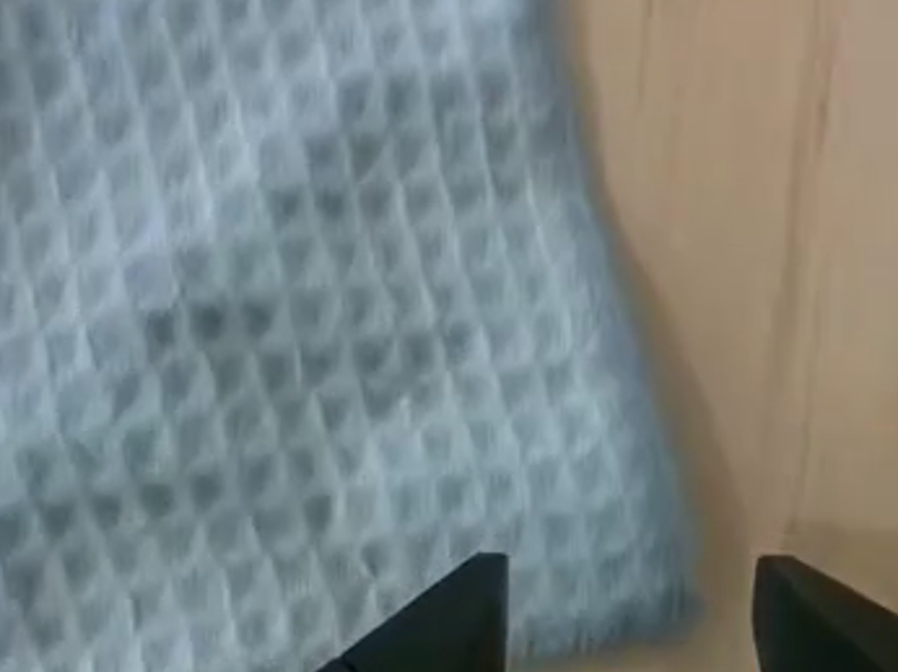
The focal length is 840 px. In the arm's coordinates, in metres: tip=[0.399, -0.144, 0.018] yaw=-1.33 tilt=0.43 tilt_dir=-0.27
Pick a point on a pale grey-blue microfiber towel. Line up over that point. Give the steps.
Pale grey-blue microfiber towel: at (190, 361)
Spot straight below the gripper: (593, 574)
Offset right in the picture: about -0.062 m
Offset up in the picture: about 0.034 m
Picture right, in the arm's axes = (cos(yaw), sin(yaw)) = (cos(-1.33), sin(-1.33)) = (0.238, -0.971)
Picture up, in the arm's axes = (-sin(yaw), cos(yaw)) = (0.971, 0.238)
Move = offset right * picture right + offset up * picture up = -0.062 * (0.238, -0.971) + 0.034 * (0.971, 0.238) = (0.018, 0.068) m
Target = tip + move = (0.399, -0.144) + (0.018, 0.068) = (0.417, -0.076) m
Length of the move = sqrt(0.018^2 + 0.068^2) = 0.070 m
Lined up already (within 0.02 m)? 0.070 >= 0.02, so no
